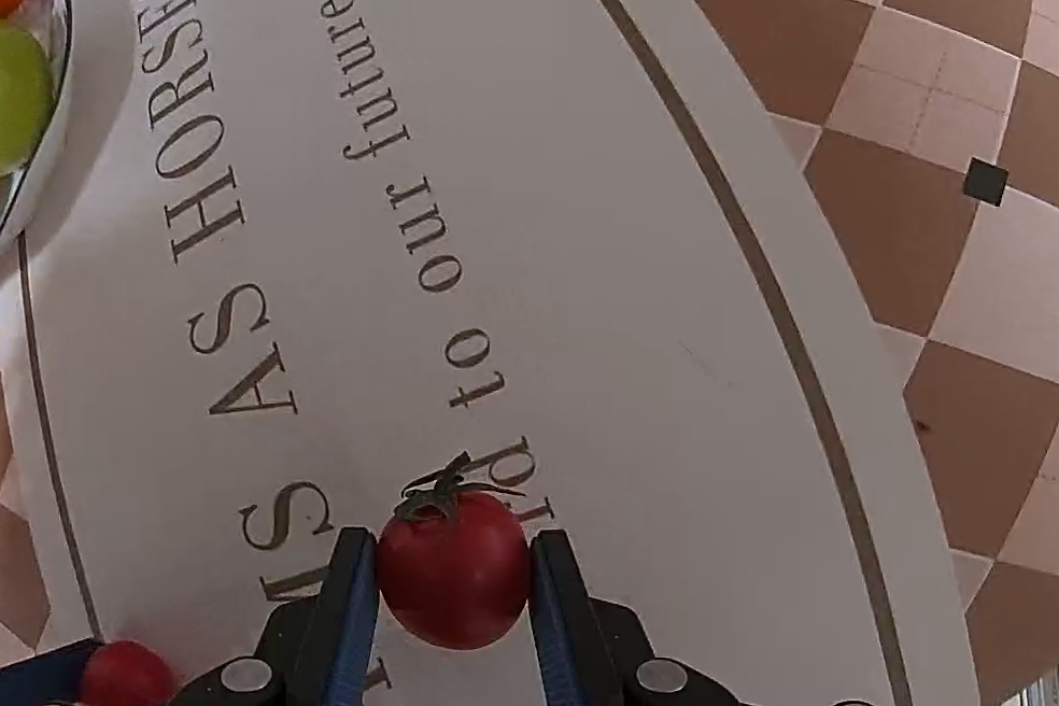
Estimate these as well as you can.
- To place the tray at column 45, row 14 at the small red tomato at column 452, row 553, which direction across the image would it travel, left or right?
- Right
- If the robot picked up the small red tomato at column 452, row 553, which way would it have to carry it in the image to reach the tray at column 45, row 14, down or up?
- Up
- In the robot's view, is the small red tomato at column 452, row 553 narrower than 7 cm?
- Yes
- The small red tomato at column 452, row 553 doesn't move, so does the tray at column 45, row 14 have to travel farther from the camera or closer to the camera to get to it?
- Closer
